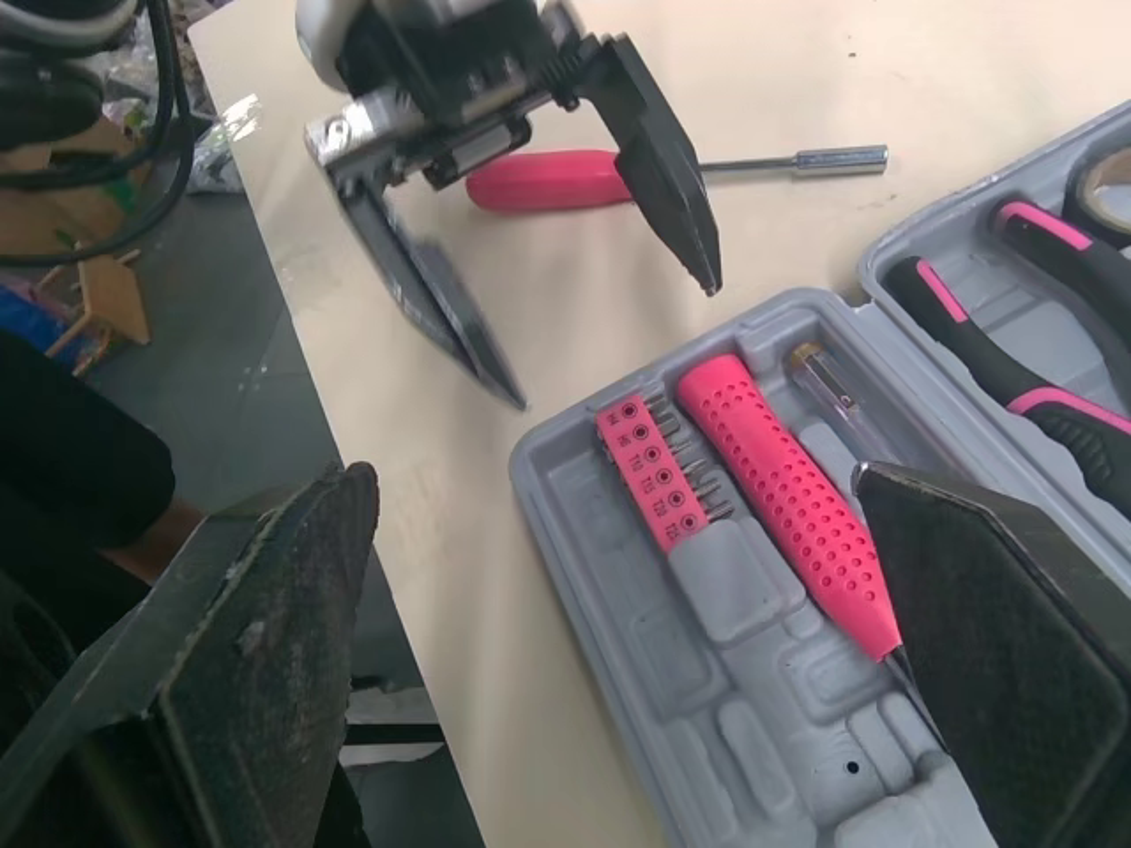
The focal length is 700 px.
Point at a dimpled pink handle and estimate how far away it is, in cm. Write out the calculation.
Pixel: (822, 539)
Opposite edges: (768, 527), (831, 482)
Span in the image = √((831 − 768)² + (527 − 482)²) = 77 px
True span ≈ 2.2 cm
Depth = focal length × true span ÷ span in the image = 700 × 2.2 ÷ 77 = 20.0 cm
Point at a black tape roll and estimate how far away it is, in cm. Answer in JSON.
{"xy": [1085, 207], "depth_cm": 21.3}
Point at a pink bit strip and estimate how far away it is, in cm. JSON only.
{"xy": [1043, 396], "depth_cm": 18.6}
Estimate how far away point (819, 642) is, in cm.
18.1
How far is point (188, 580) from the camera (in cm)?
6.1
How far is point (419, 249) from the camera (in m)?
0.183
